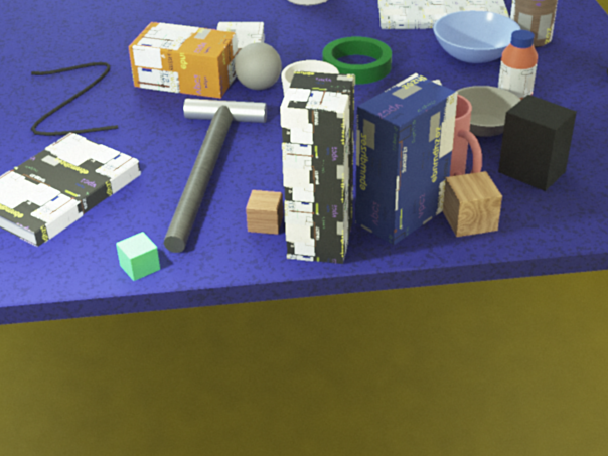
- the spot at pixel 183,67 depth: 1.33 metres
- the spot at pixel 238,423 depth: 2.06 metres
- the hammer at 206,159 depth: 1.18 metres
- the bowl at 488,109 depth: 1.29 metres
- the box at 318,165 depth: 0.98 metres
